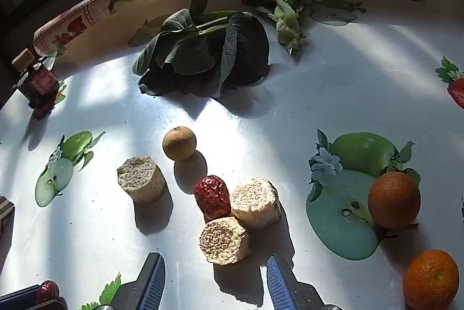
Which direction, left or right in the image, do you nudge the rough beige chunk located at (224,240) to move it nearer the brown round fruit located at (394,192)? right
If this photo were mirrored by mistake, on which side of the rough beige chunk located at (224,240) would the brown round fruit located at (394,192) appear, right or left? left
